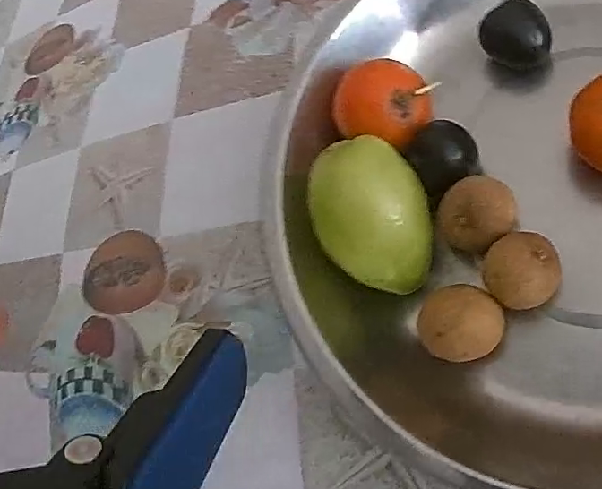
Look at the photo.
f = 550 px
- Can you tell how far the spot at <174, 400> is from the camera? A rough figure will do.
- About 9 cm
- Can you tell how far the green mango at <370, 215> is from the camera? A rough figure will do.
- About 17 cm
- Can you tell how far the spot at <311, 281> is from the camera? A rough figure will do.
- About 18 cm
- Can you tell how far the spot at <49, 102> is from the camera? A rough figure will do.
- About 32 cm
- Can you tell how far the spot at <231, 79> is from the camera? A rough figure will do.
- About 26 cm
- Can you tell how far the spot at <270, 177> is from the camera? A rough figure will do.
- About 19 cm
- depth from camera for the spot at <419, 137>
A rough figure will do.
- About 18 cm
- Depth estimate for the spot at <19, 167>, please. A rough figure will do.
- About 31 cm
